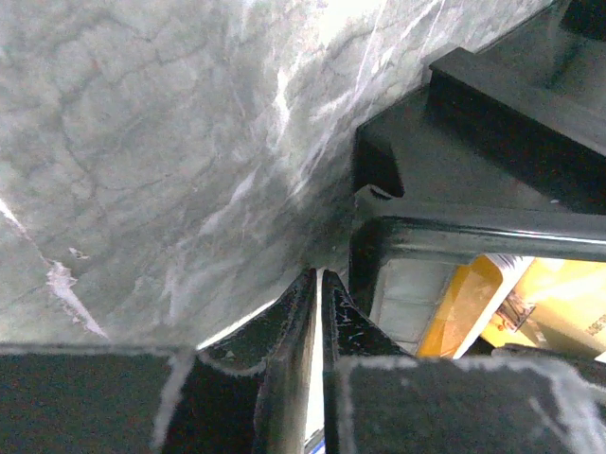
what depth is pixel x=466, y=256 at That's 0.097 meters.
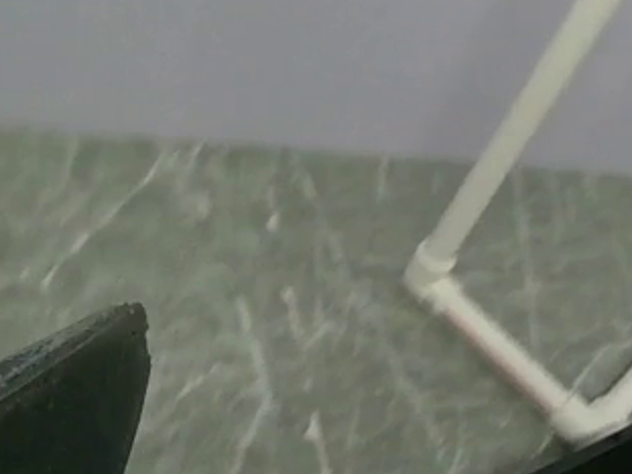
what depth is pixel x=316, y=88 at That's 0.775 meters.
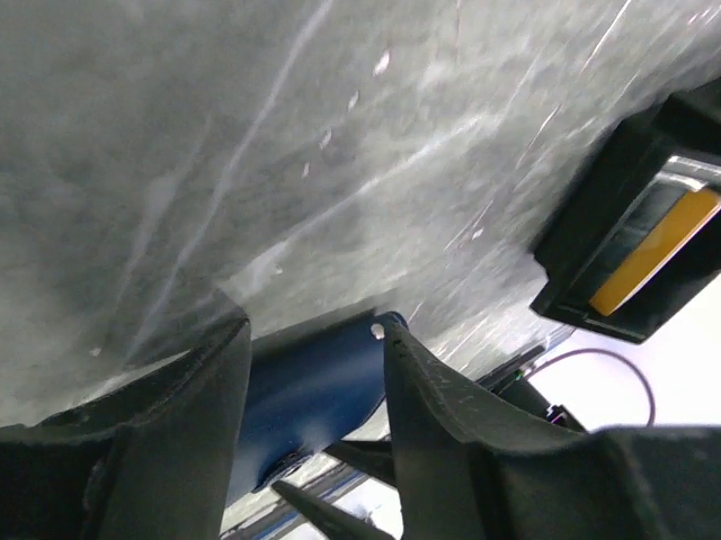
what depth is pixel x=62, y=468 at That's 0.046 meters.
